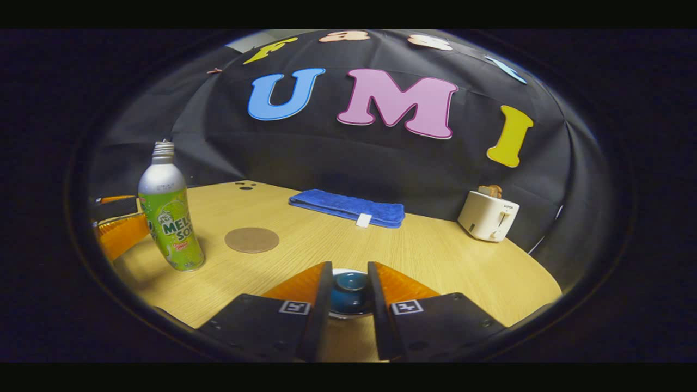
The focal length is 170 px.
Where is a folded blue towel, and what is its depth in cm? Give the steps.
Pixel: (349, 208)
Endpoints: (288, 199), (403, 219)
Apparent span = √((403 − 288)² + (219 − 199)²) = 117 px
Actual span ≈ 36.2 cm
Depth = focal length × actual span ÷ apparent span = 170 × 36.2 ÷ 117 = 52.6 cm
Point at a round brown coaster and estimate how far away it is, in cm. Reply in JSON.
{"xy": [251, 239], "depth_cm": 26.1}
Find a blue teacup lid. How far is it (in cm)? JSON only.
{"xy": [350, 281], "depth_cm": 13.2}
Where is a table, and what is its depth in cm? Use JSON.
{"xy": [436, 261], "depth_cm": 29.7}
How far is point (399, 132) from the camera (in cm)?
50.6
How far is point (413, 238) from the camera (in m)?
0.403
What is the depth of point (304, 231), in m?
0.350
